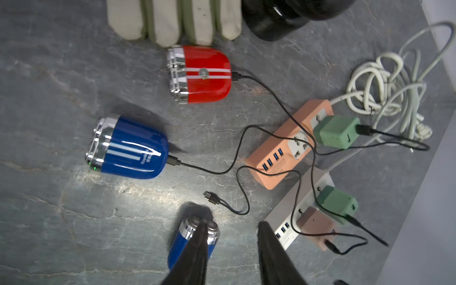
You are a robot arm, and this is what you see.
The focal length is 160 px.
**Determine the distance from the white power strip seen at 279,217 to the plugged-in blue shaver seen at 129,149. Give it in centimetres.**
24.2 cm.

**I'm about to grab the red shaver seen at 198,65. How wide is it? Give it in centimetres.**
6.6 cm.

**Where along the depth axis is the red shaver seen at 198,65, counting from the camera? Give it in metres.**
0.167 m.

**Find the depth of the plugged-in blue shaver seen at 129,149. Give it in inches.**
6.1 in.

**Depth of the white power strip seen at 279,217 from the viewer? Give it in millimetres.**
269 mm.

